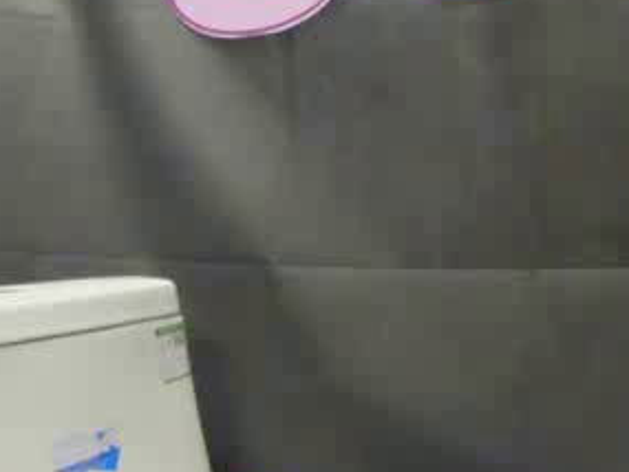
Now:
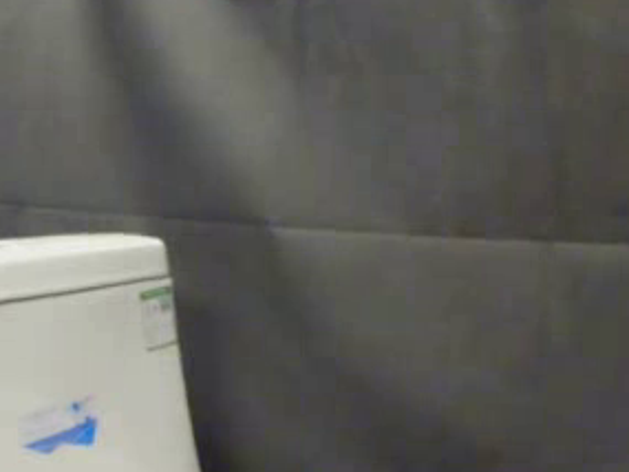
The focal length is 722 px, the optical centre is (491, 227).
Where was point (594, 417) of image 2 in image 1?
[585, 431]
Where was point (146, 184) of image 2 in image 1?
[153, 229]
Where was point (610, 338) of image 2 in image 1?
[595, 356]
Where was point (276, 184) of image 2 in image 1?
[276, 223]
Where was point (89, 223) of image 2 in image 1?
[102, 268]
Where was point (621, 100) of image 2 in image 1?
[592, 133]
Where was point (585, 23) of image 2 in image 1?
[555, 62]
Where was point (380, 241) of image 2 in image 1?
[375, 274]
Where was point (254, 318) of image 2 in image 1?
[261, 350]
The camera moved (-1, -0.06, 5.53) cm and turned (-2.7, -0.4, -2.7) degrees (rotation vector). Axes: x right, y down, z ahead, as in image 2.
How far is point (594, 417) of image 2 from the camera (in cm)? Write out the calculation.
Same point in image 1: (585, 431)
Lens distortion: too large to triangulate
Depth ≈ 78.1 cm
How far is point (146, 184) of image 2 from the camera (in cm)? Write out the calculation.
Same point in image 1: (153, 229)
Lens distortion: too large to triangulate
Depth ≈ 79.8 cm
